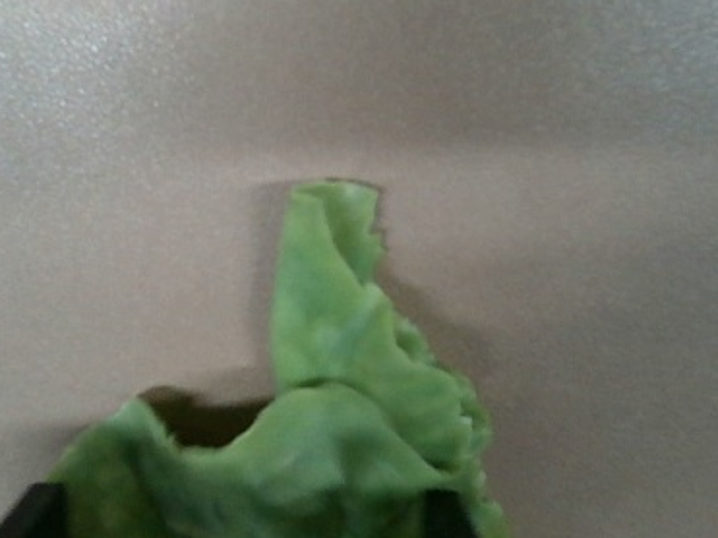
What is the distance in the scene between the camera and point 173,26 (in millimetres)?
132

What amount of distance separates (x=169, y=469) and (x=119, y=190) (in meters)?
0.054

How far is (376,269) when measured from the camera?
146 mm

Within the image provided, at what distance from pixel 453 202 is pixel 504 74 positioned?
0.025 meters

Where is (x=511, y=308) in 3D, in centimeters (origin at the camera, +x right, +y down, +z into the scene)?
(2.9, 0.8, 14.9)

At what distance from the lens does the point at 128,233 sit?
143mm

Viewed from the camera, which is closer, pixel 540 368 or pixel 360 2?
pixel 360 2

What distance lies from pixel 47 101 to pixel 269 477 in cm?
8.1

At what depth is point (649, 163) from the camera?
0.465 ft

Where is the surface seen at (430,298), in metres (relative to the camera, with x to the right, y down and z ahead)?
(0.014, 0.006, 0.148)

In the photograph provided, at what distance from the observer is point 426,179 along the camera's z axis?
0.463 feet

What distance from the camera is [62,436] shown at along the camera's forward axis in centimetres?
15.5

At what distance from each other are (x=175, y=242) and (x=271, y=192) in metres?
0.022

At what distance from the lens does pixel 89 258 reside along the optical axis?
5.67 inches

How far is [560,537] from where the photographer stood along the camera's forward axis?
0.537ft

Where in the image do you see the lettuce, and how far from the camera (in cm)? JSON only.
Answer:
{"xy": [295, 508], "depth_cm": 14.0}
